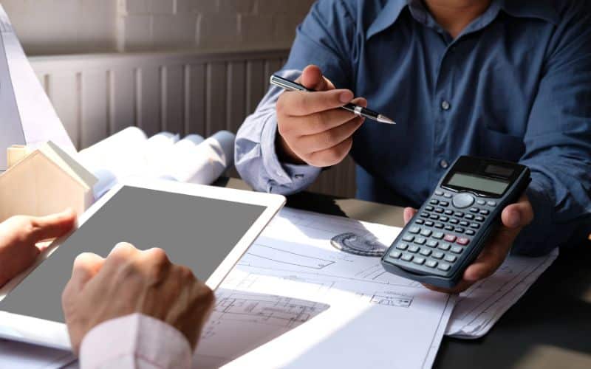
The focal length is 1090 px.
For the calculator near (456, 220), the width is 7.3 cm.
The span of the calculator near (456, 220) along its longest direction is 16.0 cm.
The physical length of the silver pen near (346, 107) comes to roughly 14.3 cm.
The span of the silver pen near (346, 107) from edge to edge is 0.9 cm.
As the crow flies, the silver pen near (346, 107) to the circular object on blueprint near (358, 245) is 15.3 cm.
